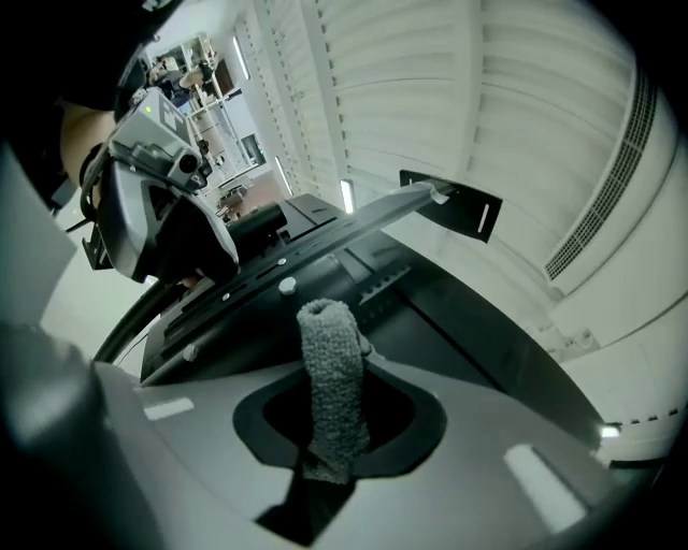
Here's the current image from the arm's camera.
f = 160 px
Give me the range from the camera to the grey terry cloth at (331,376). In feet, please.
around 0.2 feet
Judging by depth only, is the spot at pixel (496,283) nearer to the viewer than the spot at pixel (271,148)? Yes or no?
yes
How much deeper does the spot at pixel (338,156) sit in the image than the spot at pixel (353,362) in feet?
around 6.6 feet
